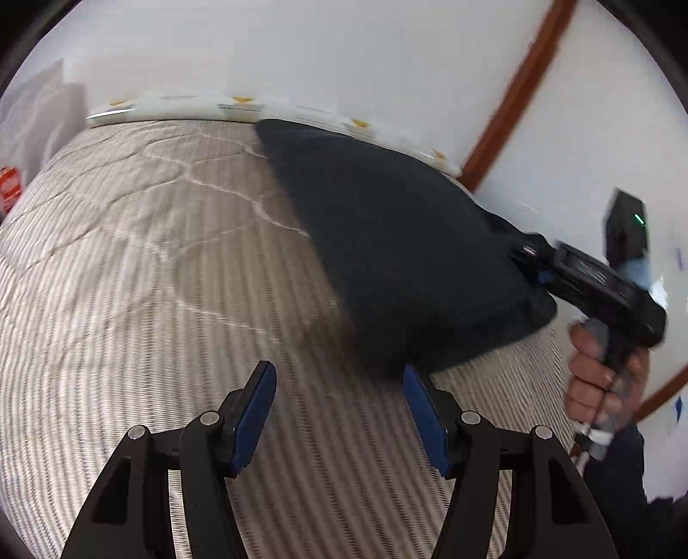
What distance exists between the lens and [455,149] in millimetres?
611

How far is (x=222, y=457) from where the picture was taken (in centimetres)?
6.2

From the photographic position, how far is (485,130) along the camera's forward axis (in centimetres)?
57.6

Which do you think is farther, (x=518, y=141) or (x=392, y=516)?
(x=518, y=141)

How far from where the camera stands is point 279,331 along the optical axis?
0.552ft

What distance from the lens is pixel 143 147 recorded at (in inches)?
10.02

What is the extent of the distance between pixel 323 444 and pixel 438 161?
2.385ft

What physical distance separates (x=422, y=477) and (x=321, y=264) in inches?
7.13

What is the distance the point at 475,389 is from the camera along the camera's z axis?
197mm

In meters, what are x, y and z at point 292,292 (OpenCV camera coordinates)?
(-0.035, -0.003, 0.192)

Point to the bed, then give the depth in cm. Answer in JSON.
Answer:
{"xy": [150, 280], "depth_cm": 15.1}

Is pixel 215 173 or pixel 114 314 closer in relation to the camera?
pixel 114 314

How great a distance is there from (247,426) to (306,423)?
6.6 centimetres

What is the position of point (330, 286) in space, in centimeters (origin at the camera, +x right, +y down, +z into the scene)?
(-0.7, -0.8, 21.0)

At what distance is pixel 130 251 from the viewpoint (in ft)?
0.52

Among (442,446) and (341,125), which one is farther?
(341,125)

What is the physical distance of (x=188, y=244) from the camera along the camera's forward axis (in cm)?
18.3

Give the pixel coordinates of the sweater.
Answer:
(399, 257)
